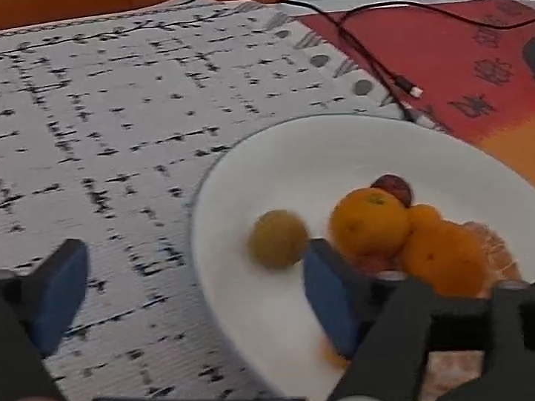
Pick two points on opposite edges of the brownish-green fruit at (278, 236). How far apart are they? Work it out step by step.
Physical size: about 2.8 cm
Endpoints: (263, 268), (291, 212)
Size in the image = sqrt((291 - 263)^2 + (268 - 212)^2) = 63 px
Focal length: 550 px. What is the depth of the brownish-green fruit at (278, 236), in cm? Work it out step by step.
Depth = focal length * physical size / size in the image = 550 * 2.8 / 63 = 24.4 cm
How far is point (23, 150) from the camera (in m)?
0.308
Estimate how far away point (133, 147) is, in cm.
32.3
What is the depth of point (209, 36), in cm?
45.5
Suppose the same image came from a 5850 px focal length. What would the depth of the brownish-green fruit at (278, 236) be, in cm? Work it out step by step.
Depth = focal length * physical size / size in the image = 5850 * 2.8 / 63 = 260.0 cm
